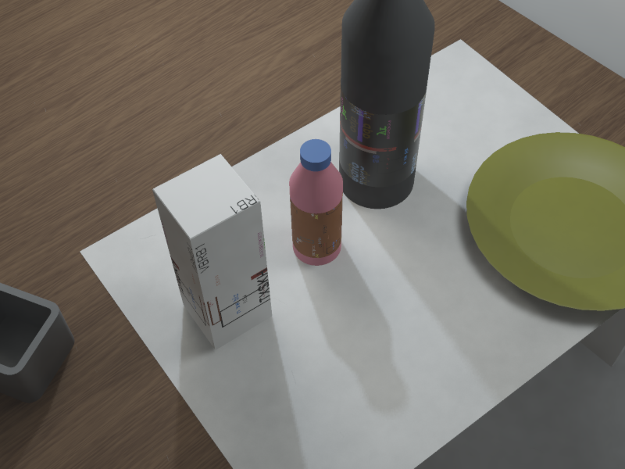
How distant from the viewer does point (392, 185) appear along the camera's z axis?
3.046 ft

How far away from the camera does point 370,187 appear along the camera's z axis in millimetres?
930

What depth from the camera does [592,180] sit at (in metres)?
0.97

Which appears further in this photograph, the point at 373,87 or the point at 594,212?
the point at 594,212

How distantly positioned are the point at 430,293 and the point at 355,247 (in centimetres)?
9.9

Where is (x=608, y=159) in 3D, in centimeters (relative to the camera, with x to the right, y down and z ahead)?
(34.4, -8.7, 97.7)

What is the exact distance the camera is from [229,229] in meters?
0.72

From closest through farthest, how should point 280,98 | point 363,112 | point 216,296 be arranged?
1. point 216,296
2. point 363,112
3. point 280,98

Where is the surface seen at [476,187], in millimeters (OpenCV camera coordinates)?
(185, -52, 948)

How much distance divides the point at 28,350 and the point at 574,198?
0.61 m

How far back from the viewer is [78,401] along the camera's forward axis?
0.83m

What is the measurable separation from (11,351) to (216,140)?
1.130ft

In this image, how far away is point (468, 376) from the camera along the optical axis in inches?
32.97

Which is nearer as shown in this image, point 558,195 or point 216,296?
point 216,296

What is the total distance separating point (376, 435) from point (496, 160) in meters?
0.36

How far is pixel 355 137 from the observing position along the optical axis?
0.88 m

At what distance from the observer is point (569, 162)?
983 millimetres

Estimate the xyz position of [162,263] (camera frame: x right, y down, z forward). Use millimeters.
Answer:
(-165, 32, 920)

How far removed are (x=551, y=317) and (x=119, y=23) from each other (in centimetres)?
69.1

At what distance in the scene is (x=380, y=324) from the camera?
0.87 m

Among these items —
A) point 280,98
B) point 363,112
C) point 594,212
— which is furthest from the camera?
point 280,98

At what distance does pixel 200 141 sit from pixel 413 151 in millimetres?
274

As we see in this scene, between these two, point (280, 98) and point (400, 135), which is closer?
point (400, 135)
